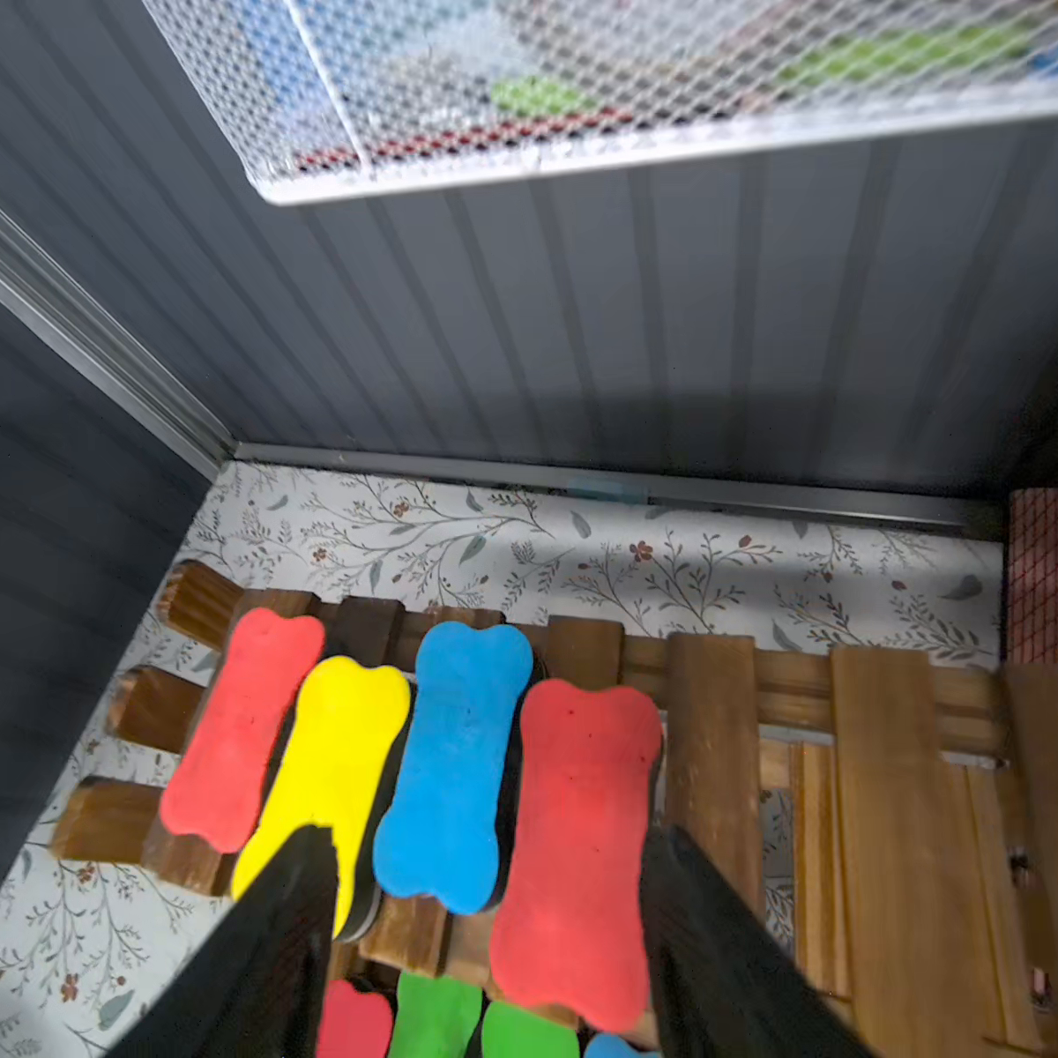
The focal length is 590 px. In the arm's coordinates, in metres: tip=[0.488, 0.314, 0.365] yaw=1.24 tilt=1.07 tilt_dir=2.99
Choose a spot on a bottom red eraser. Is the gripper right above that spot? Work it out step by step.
Bottom red eraser: at (569, 957)
Going straight down, the gripper lands at: (571, 885)
Offset right in the image ≈ -0.002 m
Offset up in the image ≈ -0.013 m
Image right, in the arm's axes = (cos(yaw), sin(yaw)) = (cos(1.24), sin(1.24)) = (0.325, 0.946)
Image up, in the arm's axes = (-sin(yaw), cos(yaw)) = (-0.946, 0.325)
Move = offset right * image right + offset up * image up = -0.002 * (0.325, 0.946) + (-0.013) * (-0.946, 0.325) = (0.012, -0.006) m
New position = tip + move = (0.488, 0.314) + (0.012, -0.006) = (0.500, 0.308) m
Length of the move = sqrt(0.012^2 + (-0.006)^2) = 0.013 m
Lined up (within 0.02 m)? 0.013 < 0.02, so yes
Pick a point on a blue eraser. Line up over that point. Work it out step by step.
Blue eraser: at (434, 846)
Going straight down, the gripper lands at: (571, 885)
Offset right in the image ≈ -0.037 m
Offset up in the image ≈ 0.009 m
Image right, in the arm's axes = (cos(yaw), sin(yaw)) = (cos(1.24), sin(1.24)) = (0.325, 0.946)
Image up, in the arm's axes = (-sin(yaw), cos(yaw)) = (-0.946, 0.325)
Move = offset right * image right + offset up * image up = -0.037 * (0.325, 0.946) + 0.009 * (-0.946, 0.325) = (-0.021, -0.032) m
New position = tip + move = (0.488, 0.314) + (-0.021, -0.032) = (0.467, 0.282) m
Length of the move = sqrt((-0.021)^2 + (-0.032)^2) = 0.038 m
Already lined up (within 0.02 m)? 0.038 >= 0.02, so no
